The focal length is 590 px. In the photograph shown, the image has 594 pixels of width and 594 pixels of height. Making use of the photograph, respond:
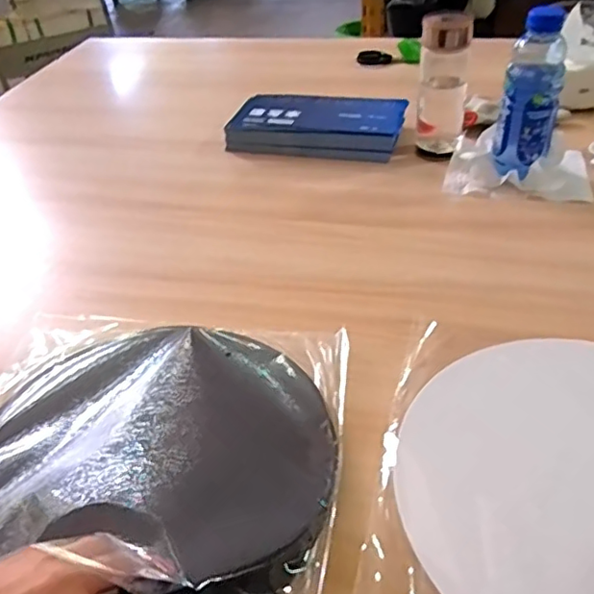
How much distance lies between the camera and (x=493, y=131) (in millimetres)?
816

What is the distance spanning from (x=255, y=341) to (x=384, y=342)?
0.425 feet

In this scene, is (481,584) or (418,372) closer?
(481,584)

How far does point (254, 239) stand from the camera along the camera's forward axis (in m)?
0.759

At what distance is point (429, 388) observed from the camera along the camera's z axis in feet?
1.730

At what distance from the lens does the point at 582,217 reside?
0.732m

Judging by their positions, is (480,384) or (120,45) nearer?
(480,384)

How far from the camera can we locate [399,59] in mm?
1178

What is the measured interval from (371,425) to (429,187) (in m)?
0.424

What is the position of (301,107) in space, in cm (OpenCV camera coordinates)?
(0.7, -30.0, 93.2)

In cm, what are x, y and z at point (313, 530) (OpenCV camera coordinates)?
(1.2, 16.3, 41.2)

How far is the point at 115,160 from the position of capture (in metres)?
0.926

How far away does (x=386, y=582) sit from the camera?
39.9 centimetres

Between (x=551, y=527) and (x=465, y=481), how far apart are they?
6.6cm

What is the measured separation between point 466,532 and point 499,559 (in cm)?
2.7

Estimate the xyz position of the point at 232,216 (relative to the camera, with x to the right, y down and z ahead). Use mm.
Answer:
(-88, -109, 798)

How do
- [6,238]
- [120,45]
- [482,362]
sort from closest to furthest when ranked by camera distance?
[482,362], [6,238], [120,45]

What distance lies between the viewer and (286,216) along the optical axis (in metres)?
0.798

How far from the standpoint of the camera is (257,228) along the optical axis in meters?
0.777

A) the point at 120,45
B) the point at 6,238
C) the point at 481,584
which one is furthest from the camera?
the point at 120,45

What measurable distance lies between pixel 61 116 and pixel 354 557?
933 mm

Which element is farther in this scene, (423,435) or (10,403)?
(10,403)

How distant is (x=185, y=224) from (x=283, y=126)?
24.3 centimetres
